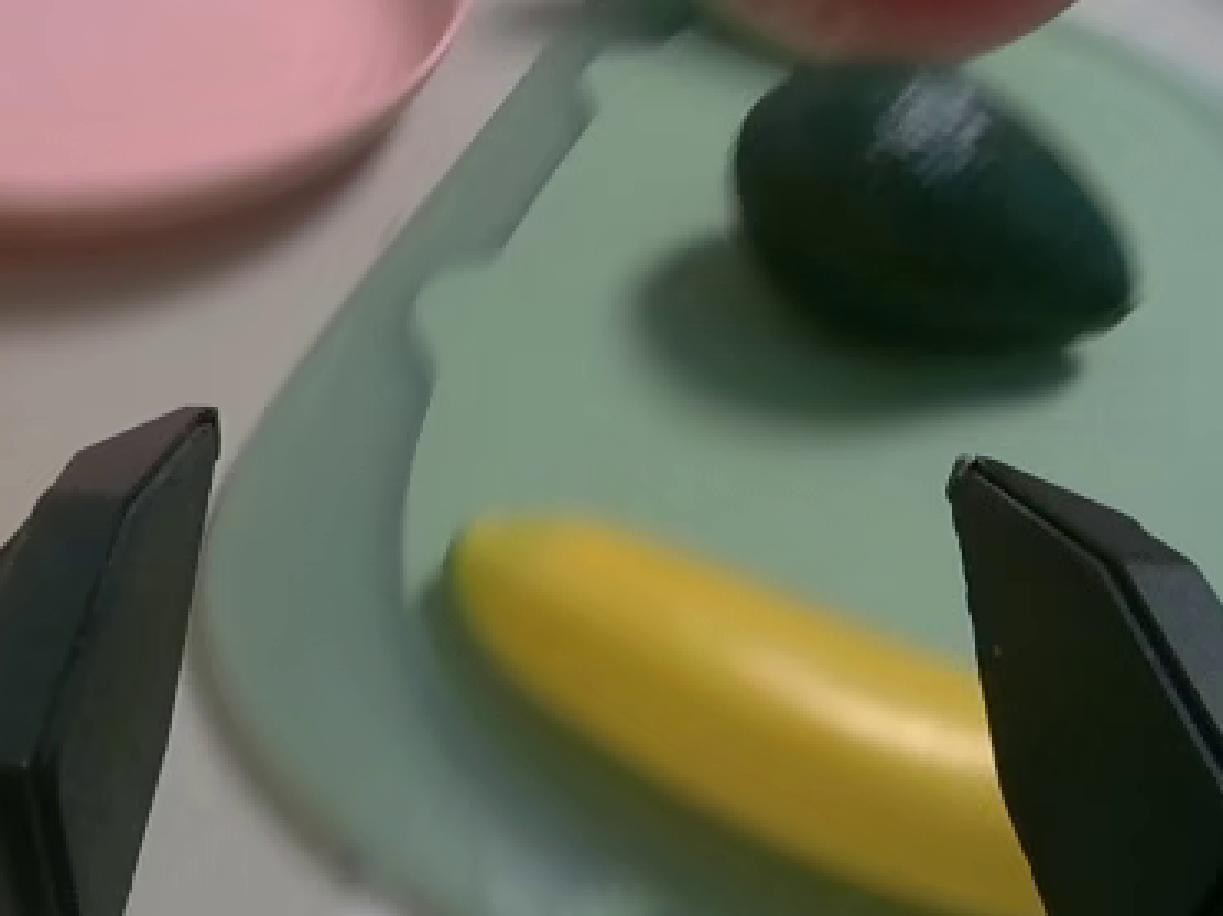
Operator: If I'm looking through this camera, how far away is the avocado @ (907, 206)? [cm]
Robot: 25.8
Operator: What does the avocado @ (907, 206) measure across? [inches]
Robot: 3.0
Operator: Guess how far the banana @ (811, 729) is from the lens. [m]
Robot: 0.185
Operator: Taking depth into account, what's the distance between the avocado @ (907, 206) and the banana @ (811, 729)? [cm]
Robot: 11.9
